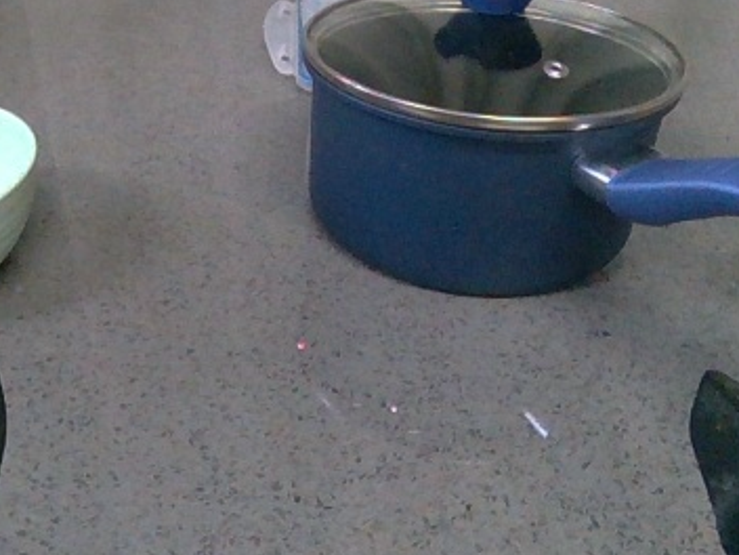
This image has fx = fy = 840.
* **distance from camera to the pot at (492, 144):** 12.9 inches
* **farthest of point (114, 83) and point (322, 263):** point (114, 83)
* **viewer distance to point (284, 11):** 26.0 inches
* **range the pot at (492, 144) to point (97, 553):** 8.0 inches
